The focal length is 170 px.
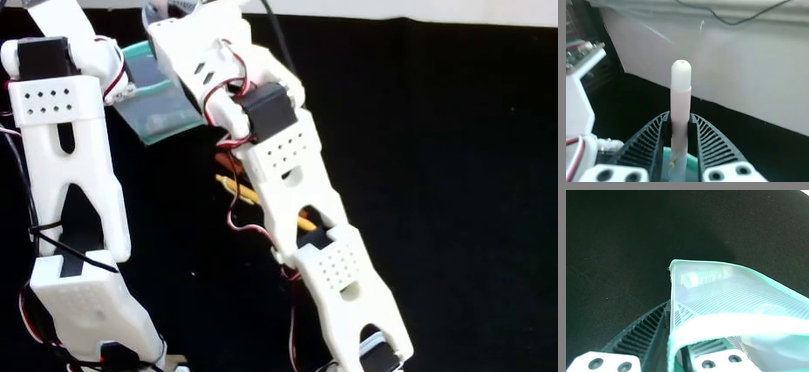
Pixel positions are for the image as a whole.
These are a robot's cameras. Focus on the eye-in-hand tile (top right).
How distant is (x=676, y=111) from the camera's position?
4.83 inches

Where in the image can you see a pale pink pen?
[680,87]

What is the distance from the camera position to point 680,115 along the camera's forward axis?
12.4cm

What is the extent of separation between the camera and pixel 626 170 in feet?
0.240

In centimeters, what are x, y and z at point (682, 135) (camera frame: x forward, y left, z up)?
(13.0, 0.3, -3.5)

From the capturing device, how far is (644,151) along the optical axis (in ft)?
0.305

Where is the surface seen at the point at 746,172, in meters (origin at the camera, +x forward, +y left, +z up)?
(0.077, -0.027, -0.037)

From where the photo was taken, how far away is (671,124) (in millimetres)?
127

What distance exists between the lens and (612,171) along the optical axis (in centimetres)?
7.3

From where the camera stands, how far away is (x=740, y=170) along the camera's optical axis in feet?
0.254

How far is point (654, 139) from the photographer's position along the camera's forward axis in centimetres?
10.4
